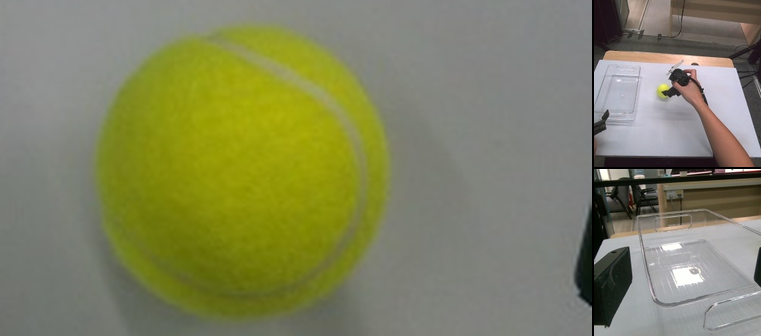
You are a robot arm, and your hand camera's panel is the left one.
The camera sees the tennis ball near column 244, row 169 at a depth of 0.124 m.
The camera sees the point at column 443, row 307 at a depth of 0.185 m.
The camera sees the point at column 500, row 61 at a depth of 0.210 m.
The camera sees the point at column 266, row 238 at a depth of 0.126 m.
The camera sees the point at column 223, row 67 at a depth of 0.131 m.
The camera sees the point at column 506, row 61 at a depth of 0.210 m.
